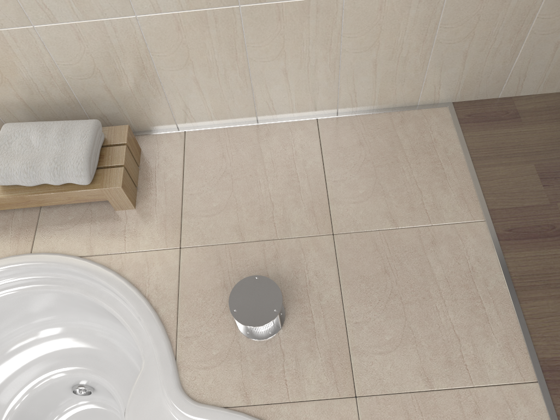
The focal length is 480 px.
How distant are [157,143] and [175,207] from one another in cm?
30

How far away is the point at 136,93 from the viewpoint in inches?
65.9

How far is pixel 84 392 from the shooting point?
6.20 feet

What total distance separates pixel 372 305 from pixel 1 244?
48.7 inches

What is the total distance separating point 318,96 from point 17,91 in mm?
1025

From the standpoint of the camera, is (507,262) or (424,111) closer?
(507,262)

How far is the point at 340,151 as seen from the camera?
174 centimetres

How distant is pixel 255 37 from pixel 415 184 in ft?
2.35

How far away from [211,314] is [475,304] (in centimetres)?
78

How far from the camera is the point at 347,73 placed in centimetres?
166

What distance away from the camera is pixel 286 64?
1.60 m

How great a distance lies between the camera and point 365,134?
1770mm

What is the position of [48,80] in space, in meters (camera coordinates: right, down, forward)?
(-0.76, -0.43, 1.59)

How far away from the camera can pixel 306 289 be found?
1.48 metres

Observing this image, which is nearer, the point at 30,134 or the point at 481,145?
the point at 30,134

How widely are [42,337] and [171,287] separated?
688 mm

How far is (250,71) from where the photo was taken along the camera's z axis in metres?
1.62

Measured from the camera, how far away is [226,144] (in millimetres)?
1785

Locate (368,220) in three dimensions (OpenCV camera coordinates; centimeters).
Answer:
(29, 3, 159)

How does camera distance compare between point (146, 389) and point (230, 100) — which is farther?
point (230, 100)

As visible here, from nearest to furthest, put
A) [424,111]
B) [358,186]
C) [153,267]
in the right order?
[153,267] → [358,186] → [424,111]

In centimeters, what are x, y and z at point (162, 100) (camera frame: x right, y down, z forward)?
(-41, -39, 171)

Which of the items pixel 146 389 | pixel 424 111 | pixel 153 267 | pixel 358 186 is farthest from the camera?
pixel 424 111
